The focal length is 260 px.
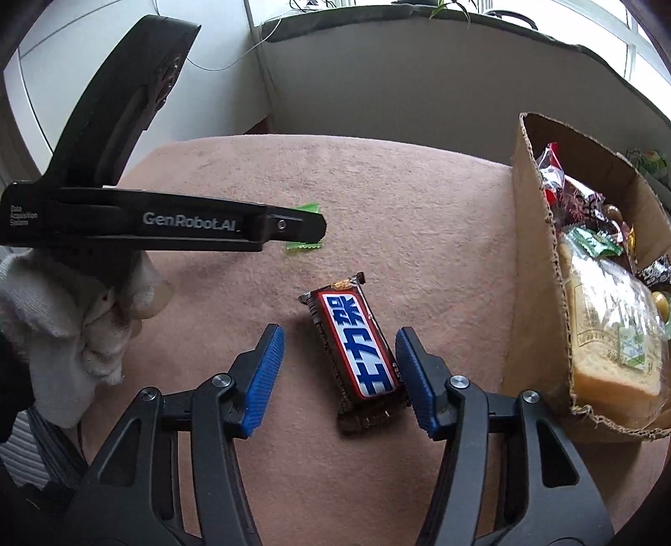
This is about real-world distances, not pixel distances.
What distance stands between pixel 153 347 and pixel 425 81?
70.2 cm

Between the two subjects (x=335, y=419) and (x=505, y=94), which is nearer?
(x=335, y=419)

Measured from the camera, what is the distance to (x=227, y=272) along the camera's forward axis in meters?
0.171

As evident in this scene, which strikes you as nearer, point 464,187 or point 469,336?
point 469,336

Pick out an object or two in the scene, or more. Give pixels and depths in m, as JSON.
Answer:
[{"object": "brown chocolate bar", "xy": [357, 348], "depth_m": 0.106}]

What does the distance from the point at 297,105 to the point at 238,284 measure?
72.0cm

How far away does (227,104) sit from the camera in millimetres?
559

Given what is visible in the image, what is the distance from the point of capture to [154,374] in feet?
0.411

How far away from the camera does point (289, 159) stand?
251 mm

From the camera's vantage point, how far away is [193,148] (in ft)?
1.088

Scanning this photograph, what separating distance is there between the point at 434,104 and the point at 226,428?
70.8 centimetres

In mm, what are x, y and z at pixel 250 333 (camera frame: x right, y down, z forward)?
(-50, 39, 141)

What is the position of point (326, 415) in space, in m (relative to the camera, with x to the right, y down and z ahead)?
(-0.005, 0.071, 0.109)

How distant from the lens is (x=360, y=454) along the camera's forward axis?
0.095 m

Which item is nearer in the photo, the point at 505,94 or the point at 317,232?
the point at 317,232

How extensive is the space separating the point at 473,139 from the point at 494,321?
62.4cm

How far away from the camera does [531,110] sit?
1.341ft

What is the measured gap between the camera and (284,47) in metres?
0.521
